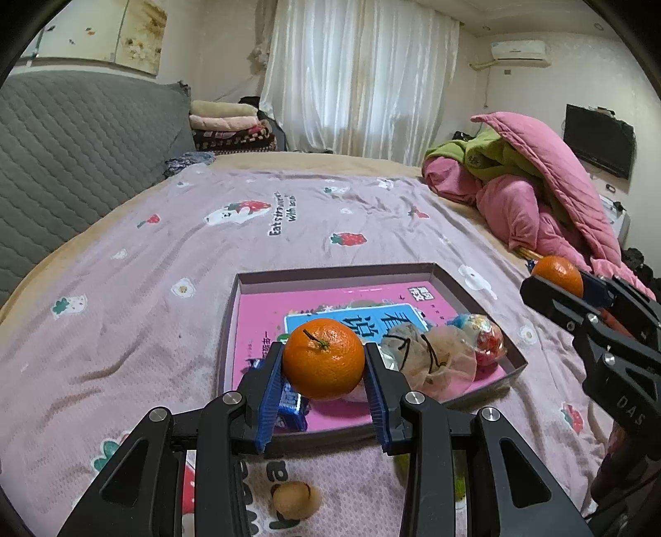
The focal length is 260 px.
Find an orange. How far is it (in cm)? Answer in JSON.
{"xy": [324, 364], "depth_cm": 9.8}
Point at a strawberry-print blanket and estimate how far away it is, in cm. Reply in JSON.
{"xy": [165, 289], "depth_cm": 30.6}
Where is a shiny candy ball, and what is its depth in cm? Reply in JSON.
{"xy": [486, 338], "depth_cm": 21.8}
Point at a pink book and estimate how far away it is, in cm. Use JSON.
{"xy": [264, 318], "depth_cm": 30.1}
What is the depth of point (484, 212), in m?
0.70
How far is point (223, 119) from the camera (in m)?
1.43
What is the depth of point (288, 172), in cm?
88.9
